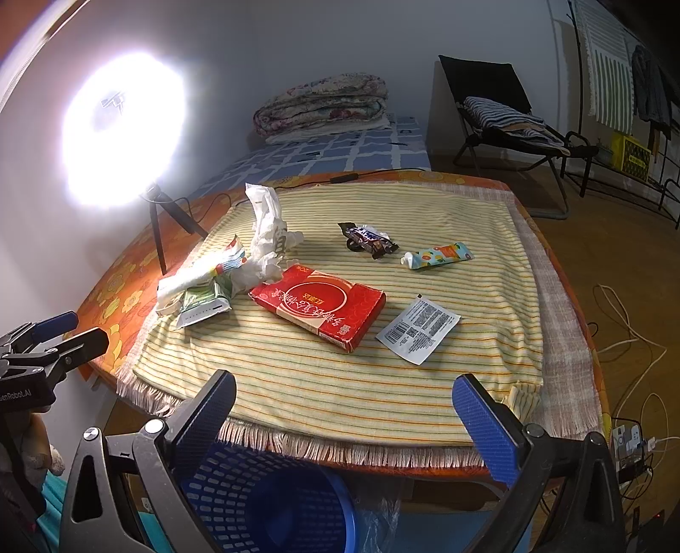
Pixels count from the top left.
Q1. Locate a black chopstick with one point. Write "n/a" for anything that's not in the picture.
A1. n/a

Q2. Tell me how far into the scene pixel (522, 191) sits, measured from the camera.
A2. ~111.2 cm.

Q3. Give a pixel on a dark candy wrapper, and its distance along the optical axis in cm. Write "n/a" for anything that's not in the picture.
A3. (368, 240), 35.3 cm

Q4. State how much farther from the camera pixel (398, 132) is than pixel (303, 246).
A4. ~65.7 cm.

